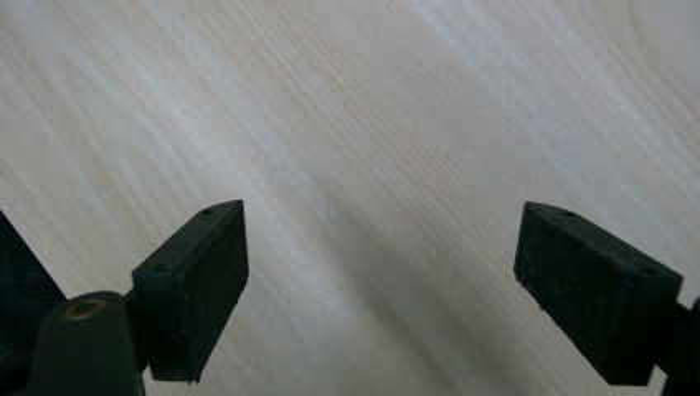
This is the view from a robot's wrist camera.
### Given pixel (639, 335) and pixel (388, 330), return the one closer to the camera.
pixel (639, 335)

### In this picture, how far from the camera is pixel (296, 37) (inches)? Digits only.
5.7

### In this image, is pixel (35, 96) over 10 in away from the camera? (yes/no)
No

### At what distance from the camera does pixel (367, 154) appear (inches)? Digits only.
5.6

### what is distance of pixel (301, 380) to the camera
Use inches. Digits only.
5.8

### How far does pixel (307, 304) lie from the point of view of this shot (inches)? Digits only.
5.8

### How far apart are pixel (307, 304) and pixel (388, 330) in real space, point to point (inches)? Digits only.
1.3

